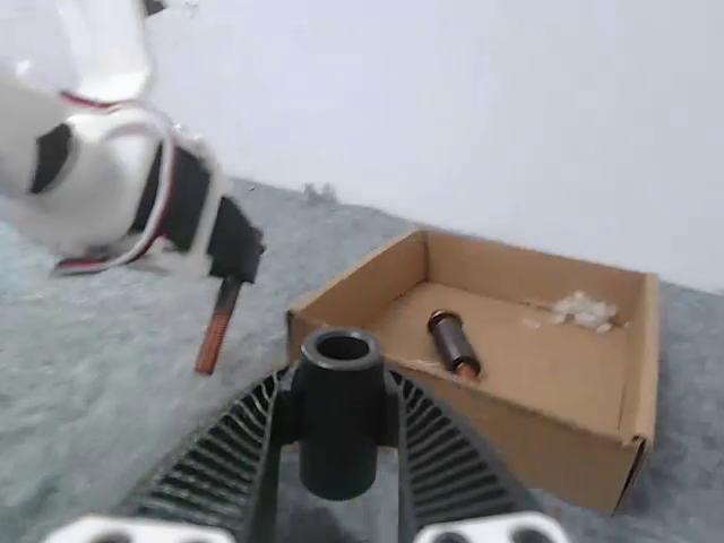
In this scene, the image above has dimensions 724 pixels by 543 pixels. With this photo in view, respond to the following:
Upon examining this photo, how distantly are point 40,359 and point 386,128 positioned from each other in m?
0.310

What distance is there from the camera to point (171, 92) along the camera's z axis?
0.543 meters

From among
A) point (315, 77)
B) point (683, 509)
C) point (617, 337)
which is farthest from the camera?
point (315, 77)

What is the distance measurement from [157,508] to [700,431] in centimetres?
26.3

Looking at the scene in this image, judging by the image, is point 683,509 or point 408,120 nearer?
point 683,509

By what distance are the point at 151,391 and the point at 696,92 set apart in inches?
14.89

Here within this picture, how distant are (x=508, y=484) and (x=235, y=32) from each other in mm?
486

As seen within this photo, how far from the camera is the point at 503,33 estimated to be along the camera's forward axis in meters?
0.374

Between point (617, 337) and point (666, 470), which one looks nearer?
point (666, 470)

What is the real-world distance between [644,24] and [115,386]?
386 millimetres

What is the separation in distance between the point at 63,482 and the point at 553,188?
0.366 metres

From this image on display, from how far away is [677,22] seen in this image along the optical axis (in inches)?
12.80

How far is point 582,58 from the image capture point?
358 millimetres

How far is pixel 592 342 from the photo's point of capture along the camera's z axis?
31.6 cm

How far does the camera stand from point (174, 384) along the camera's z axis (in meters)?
0.264

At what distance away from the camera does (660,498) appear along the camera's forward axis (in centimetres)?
21.1

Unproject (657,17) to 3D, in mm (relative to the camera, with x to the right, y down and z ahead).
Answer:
(194, -161, 330)

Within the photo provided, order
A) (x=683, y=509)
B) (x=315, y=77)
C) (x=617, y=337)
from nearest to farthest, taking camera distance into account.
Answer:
(x=683, y=509), (x=617, y=337), (x=315, y=77)

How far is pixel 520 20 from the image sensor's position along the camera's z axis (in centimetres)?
36.6

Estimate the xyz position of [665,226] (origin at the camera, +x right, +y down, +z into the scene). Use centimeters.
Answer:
(22.6, -2.9, 37.7)

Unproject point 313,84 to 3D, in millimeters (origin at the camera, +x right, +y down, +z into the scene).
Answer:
(-39, -164, 461)

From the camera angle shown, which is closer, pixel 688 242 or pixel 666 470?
pixel 666 470

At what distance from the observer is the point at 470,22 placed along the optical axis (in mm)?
381
